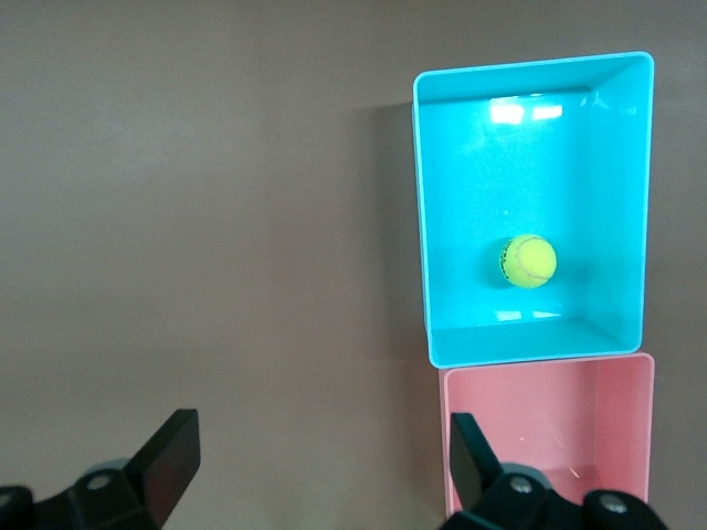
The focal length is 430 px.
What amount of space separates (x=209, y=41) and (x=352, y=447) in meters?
0.569

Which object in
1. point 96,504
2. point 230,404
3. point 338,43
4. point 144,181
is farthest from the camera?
point 230,404

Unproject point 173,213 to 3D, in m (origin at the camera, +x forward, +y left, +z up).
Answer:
(0.554, 0.237, 0.069)

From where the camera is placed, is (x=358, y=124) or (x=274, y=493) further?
(x=274, y=493)

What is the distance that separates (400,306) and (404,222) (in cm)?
11.2

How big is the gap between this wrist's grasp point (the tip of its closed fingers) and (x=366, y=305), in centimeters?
41.0

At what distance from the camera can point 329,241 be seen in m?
0.558

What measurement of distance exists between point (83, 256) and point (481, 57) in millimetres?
571

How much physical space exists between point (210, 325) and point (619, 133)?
21.90 inches

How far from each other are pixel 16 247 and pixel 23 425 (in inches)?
10.19

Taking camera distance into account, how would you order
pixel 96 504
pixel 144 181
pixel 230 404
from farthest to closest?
1. pixel 230 404
2. pixel 144 181
3. pixel 96 504

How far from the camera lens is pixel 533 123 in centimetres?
53.0

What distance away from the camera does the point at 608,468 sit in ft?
1.925

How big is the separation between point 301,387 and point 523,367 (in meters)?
0.309

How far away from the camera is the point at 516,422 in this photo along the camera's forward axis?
60.3 centimetres

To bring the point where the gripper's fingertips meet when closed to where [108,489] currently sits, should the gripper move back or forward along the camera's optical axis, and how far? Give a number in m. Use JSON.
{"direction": "back", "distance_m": 0.060}

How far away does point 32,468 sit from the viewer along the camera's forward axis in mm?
620

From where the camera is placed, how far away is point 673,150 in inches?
20.94

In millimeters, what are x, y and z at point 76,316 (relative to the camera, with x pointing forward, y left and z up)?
(580, 382, -68)

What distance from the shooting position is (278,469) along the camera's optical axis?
619mm

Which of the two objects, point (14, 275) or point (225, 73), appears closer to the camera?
point (225, 73)

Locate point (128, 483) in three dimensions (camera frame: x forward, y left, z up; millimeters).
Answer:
(110, 59, -56)

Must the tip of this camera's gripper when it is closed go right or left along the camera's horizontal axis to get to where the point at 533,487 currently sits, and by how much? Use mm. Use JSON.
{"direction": "right", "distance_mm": 54}

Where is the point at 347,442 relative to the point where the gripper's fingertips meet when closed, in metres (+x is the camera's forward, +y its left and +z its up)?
(0.446, 0.002, -0.191)

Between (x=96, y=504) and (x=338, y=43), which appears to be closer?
(x=96, y=504)

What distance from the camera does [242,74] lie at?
522 millimetres

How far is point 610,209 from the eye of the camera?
0.509 meters
